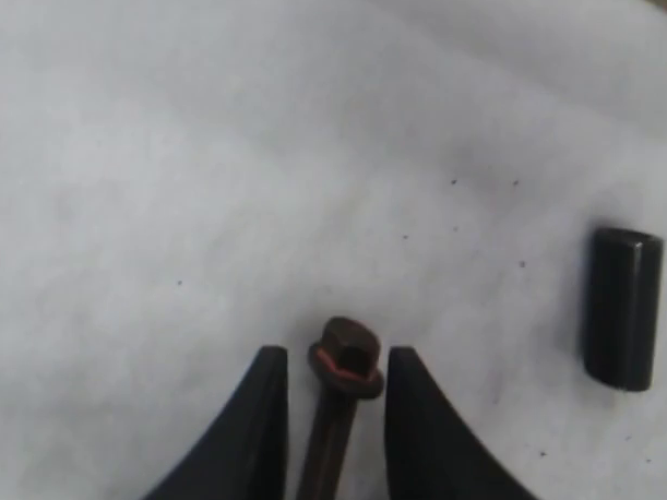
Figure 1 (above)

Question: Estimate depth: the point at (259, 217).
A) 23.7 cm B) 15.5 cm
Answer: B) 15.5 cm

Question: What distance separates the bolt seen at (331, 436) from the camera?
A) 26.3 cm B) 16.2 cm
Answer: B) 16.2 cm

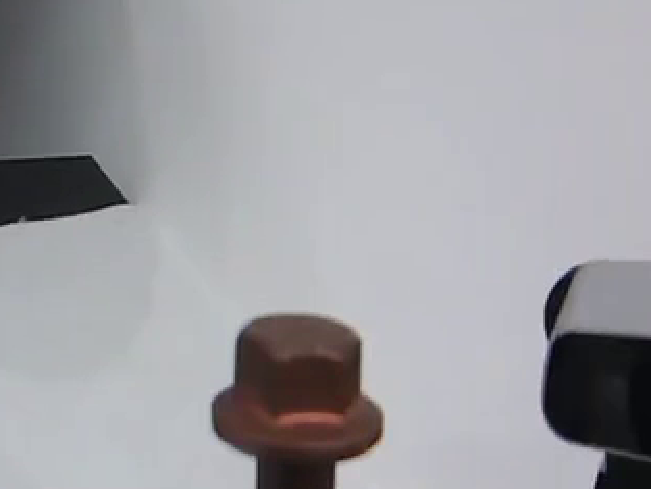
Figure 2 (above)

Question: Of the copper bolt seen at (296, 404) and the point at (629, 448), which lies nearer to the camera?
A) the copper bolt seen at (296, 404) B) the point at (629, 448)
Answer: A) the copper bolt seen at (296, 404)

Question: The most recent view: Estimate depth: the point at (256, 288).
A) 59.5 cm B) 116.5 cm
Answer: A) 59.5 cm

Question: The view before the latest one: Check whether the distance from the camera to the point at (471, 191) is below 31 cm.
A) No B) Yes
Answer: B) Yes

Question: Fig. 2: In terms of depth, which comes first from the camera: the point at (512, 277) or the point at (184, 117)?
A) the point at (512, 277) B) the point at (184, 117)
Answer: A) the point at (512, 277)

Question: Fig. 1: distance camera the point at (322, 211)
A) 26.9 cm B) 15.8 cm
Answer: B) 15.8 cm

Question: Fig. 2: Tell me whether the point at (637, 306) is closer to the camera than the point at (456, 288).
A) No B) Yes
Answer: B) Yes

